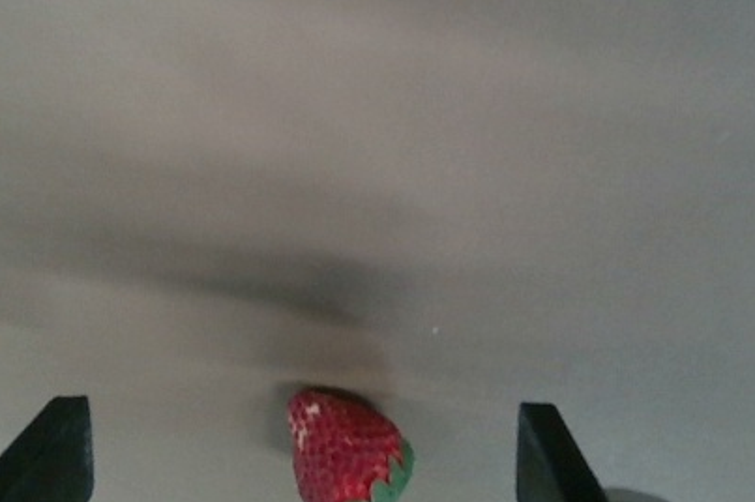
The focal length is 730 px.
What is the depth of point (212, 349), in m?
0.193
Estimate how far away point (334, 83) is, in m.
0.155
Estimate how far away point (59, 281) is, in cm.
18.2
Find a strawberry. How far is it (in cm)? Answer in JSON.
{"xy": [351, 457], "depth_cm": 18.4}
